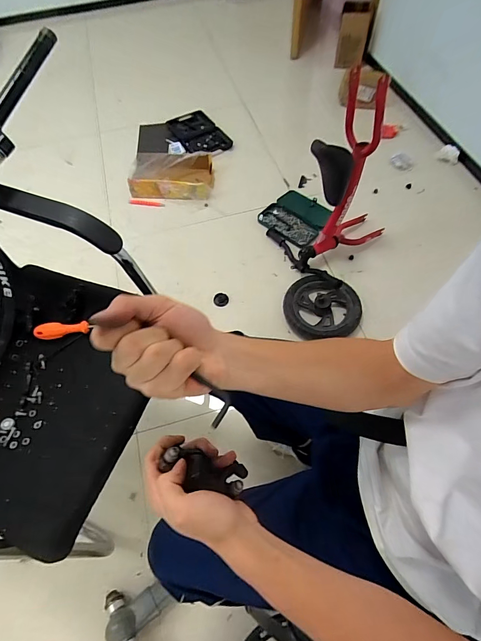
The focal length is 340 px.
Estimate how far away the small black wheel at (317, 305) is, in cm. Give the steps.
Endpoints: (282, 307), (362, 307)
Physical span ≈ 27.6 cm
Apparent span = 362 − 282 = 80 px
Depth = focal length × physical span / apparent span = 340 × 27.6 / 80 = 117.3 cm
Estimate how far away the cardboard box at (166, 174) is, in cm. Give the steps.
Endpoints: (127, 178), (214, 179)
Physical span ≈ 39.2 cm
Apparent span = √((214 − 127)² + (179 − 178)²) = 87 px
Depth = focal length × physical span / apparent span = 340 × 39.2 / 87 = 153.2 cm
